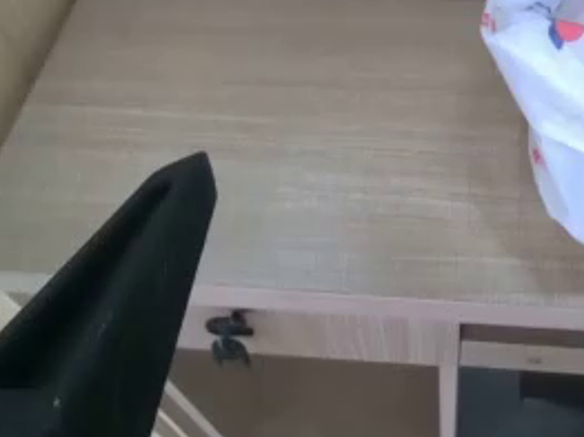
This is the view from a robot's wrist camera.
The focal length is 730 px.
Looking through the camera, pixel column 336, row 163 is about 479 mm away.
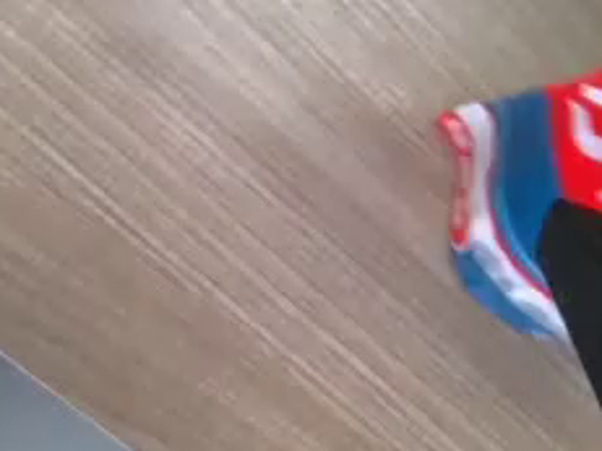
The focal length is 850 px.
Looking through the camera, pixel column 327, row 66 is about 302 mm away.
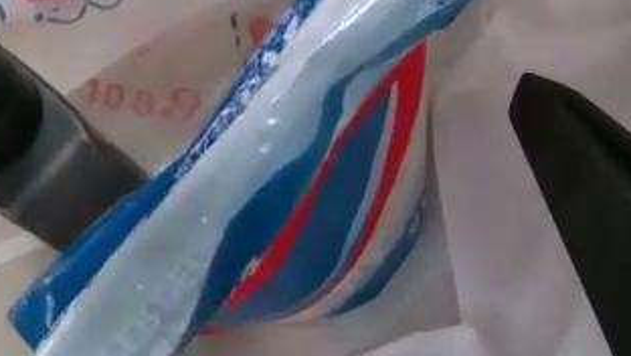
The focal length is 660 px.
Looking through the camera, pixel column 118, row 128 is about 270 mm away.
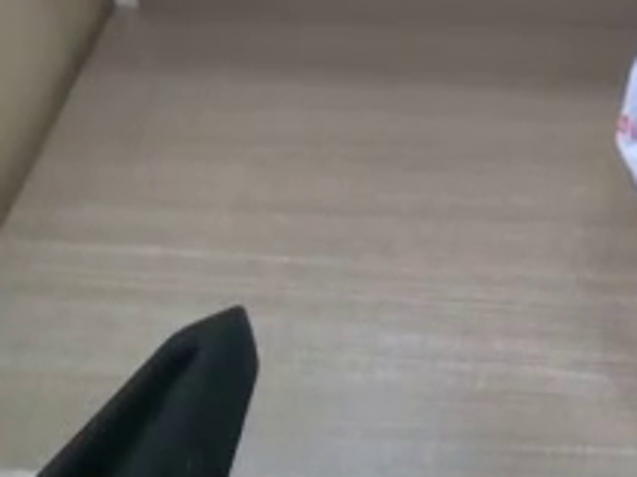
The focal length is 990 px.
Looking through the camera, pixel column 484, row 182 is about 532 mm away.
